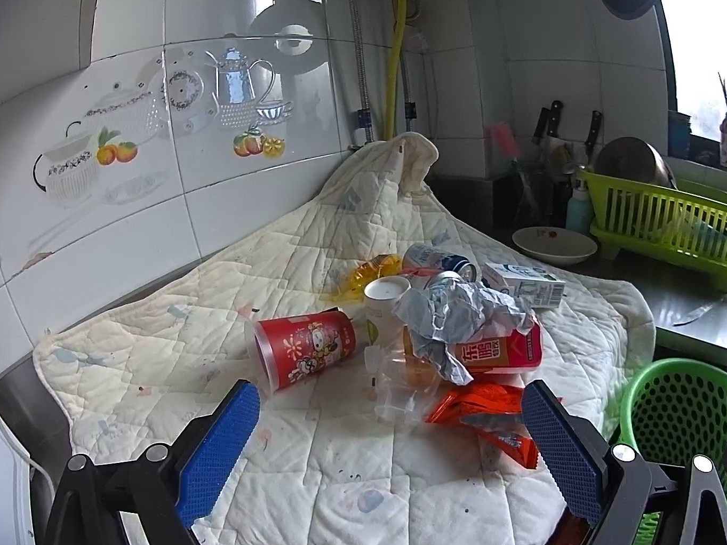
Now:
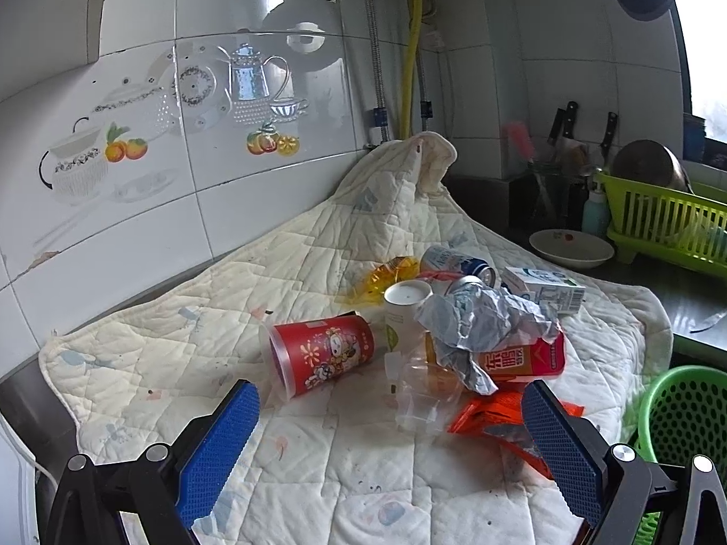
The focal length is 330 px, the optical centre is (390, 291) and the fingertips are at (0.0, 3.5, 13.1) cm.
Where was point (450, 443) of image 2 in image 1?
[429, 433]
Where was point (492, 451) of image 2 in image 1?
[470, 440]
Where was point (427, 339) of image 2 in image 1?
[405, 332]
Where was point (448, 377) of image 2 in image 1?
[426, 369]
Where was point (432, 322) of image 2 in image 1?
[408, 315]
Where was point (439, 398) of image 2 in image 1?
[416, 389]
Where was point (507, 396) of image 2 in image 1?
[484, 387]
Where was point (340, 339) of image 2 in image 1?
[321, 333]
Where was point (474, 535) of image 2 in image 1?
[452, 523]
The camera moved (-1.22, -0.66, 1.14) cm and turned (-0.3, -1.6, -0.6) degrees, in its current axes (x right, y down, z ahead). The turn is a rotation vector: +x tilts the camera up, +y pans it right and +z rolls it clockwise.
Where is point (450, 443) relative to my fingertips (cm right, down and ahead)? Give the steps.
In image 1: (429, 433)
Lens distortion: too large to triangulate
Estimated depth: about 27.1 cm
Right of the camera: about 5.5 cm
Down from the camera: about 13.8 cm
From the fingertips = (right, down, depth) - fingertips = (5.5, 13.8, 27.1) - (0.0, 3.5, 13.1) = (5.5, 10.3, 14.0) cm
Between the fingers? no
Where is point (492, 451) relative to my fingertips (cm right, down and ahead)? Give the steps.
In image 1: (470, 440)
Lens distortion: too large to triangulate
Estimated depth: about 25.6 cm
Right of the camera: about 9.0 cm
Down from the camera: about 14.1 cm
From the fingertips = (right, down, depth) - fingertips = (9.0, 14.1, 25.6) - (0.0, 3.5, 13.1) = (9.0, 10.6, 12.5) cm
Between the fingers? no
